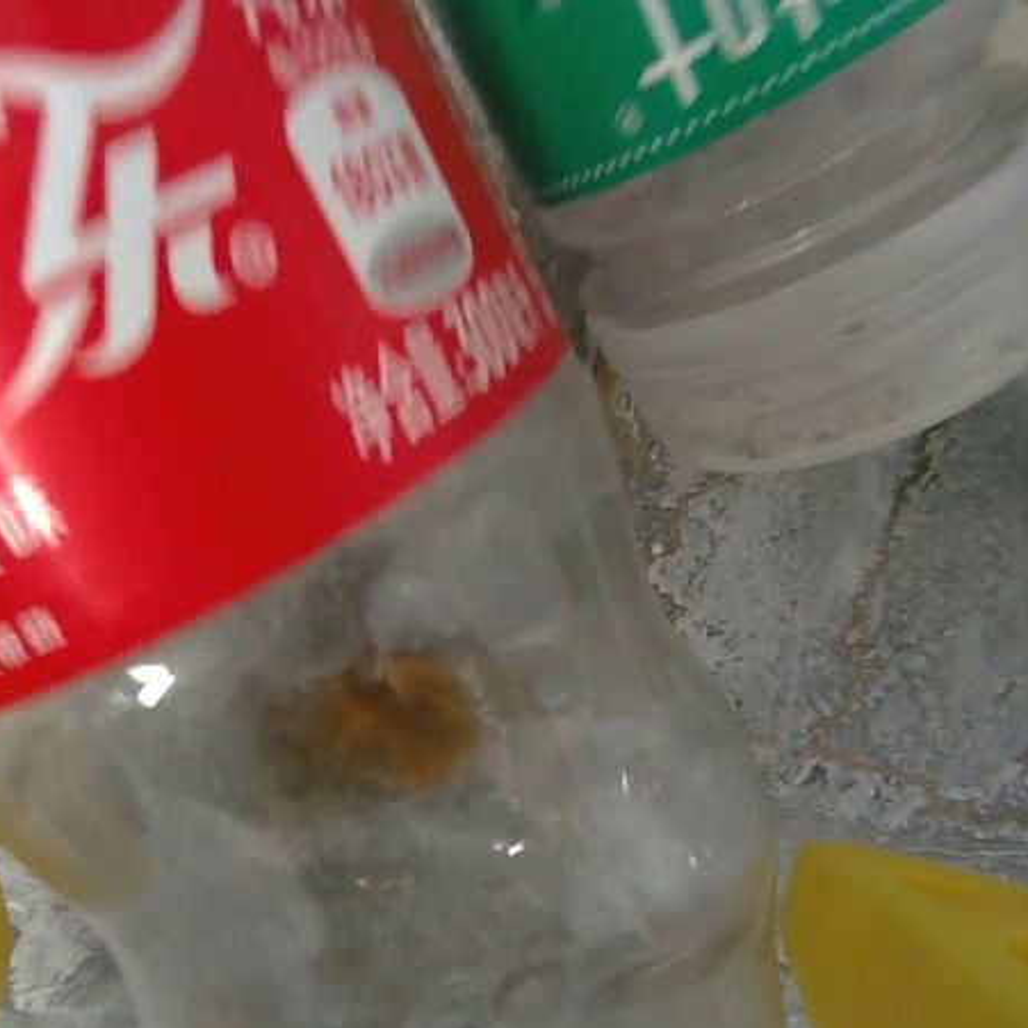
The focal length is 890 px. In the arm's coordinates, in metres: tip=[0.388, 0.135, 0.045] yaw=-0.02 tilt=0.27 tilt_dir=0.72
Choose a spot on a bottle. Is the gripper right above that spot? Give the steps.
Bottle: pixel (406, 678)
Spot straight below the gripper: (347, 761)
Error right in the image ≈ 0.008 m
Error up in the image ≈ 0.011 m
Image right, in the arm's axes = (cos(yaw), sin(yaw)) = (cos(-0.02), sin(-0.02)) = (1.000, -0.020)
Image up, in the arm's axes = (-sin(yaw), cos(yaw)) = (0.020, 1.000)
Move = error right × image right + error up × image up = 0.008 × (1.000, -0.020) + 0.011 × (0.020, 1.000) = (0.008, 0.011) m
Target = tip + move = (0.388, 0.135) + (0.008, 0.011) = (0.396, 0.146) m
Length of the move = √(0.008² + 0.011²) = 0.014 m
Lined up (within 0.02 m)? 0.014 < 0.02, so yes
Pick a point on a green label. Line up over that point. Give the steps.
Green label: pixel (598, 90)
Spot straight below the gripper: (347, 761)
Error right in the image ≈ 0.013 m
Error up in the image ≈ 0.073 m
Image right, in the arm's axes = (cos(yaw), sin(yaw)) = (cos(-0.02), sin(-0.02)) = (1.000, -0.020)
Image up, in the arm's axes = (-sin(yaw), cos(yaw)) = (0.020, 1.000)
Move = error right × image right + error up × image up = 0.013 × (1.000, -0.020) + 0.073 × (0.020, 1.000) = (0.014, 0.073) m
Target = tip + move = (0.388, 0.135) + (0.014, 0.073) = (0.402, 0.208) m
Length of the move = √(0.014² + 0.073²) = 0.074 m
Lined up before the move (within 0.02 m)? 0.074 ≥ 0.02, so no
